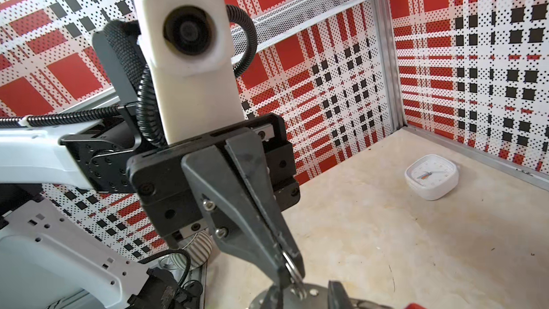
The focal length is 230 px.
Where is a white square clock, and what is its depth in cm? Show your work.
Position in the image: (431, 177)
Edge pixels: (413, 190), (452, 162)
Span in the image = sqrt((452 - 413)^2 + (190 - 162)^2) = 48 px
True span ≈ 10.0 cm
Distance = focal length * true span / span in the image = 230 * 10.0 / 48 = 47.9 cm
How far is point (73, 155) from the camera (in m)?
0.204
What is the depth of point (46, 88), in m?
0.495
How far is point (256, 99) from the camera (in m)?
0.643
